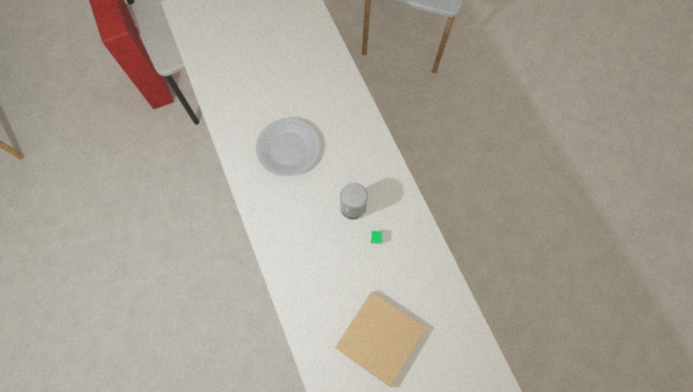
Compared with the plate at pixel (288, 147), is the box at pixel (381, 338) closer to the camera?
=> yes
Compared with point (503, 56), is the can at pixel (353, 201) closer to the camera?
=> yes
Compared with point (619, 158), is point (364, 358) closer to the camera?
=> yes
